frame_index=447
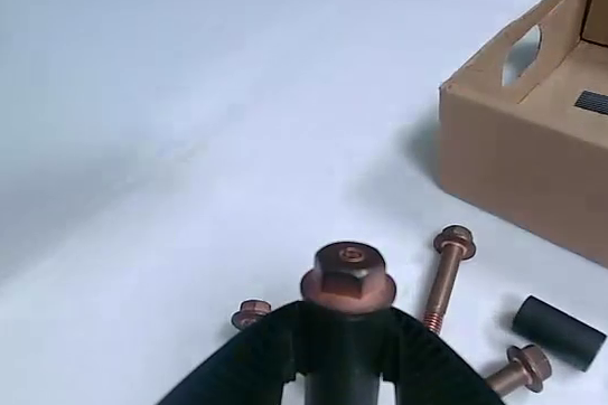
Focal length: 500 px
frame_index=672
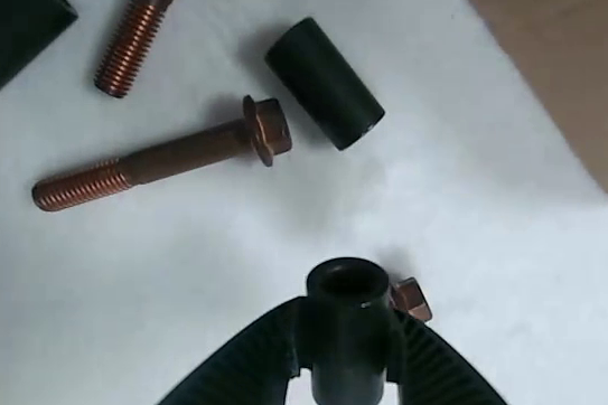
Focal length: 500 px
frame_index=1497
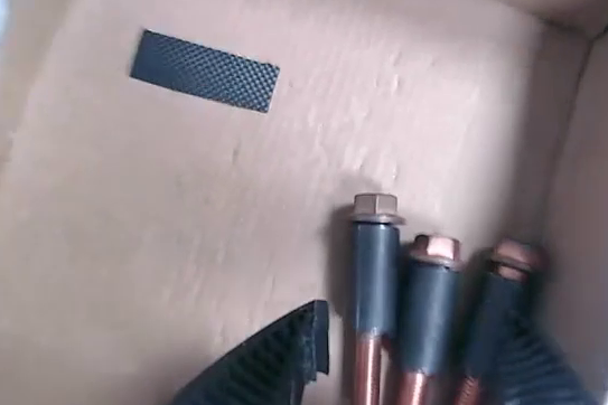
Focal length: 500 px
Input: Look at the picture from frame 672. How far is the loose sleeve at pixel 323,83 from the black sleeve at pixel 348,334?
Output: approx 6.7 cm
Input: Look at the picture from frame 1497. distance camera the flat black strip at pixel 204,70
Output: Roughly 17.5 cm from the viewpoint.
